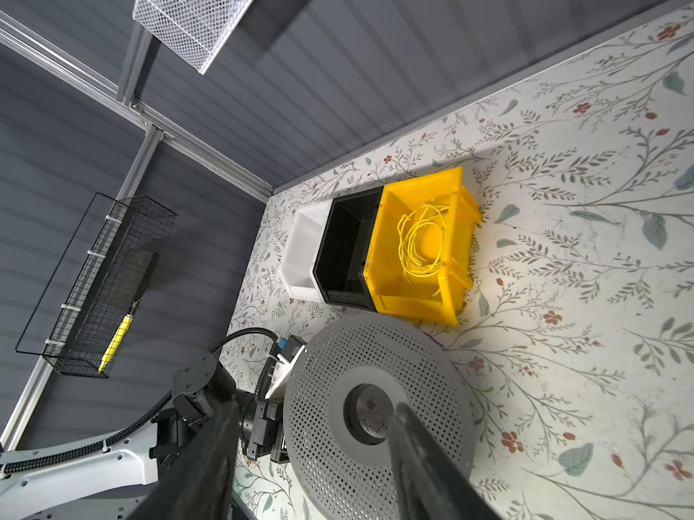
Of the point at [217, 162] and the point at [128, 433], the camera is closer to the point at [128, 433].
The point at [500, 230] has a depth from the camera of 40.4 cm.
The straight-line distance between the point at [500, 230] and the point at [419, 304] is 13.9 cm.
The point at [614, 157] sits 34.9 cm from the camera.
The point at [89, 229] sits 64.4 cm from the camera.
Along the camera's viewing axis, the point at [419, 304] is 39.7 cm out.
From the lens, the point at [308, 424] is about 32.7 cm away.
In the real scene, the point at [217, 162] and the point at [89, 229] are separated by 38.4 cm, point to point.
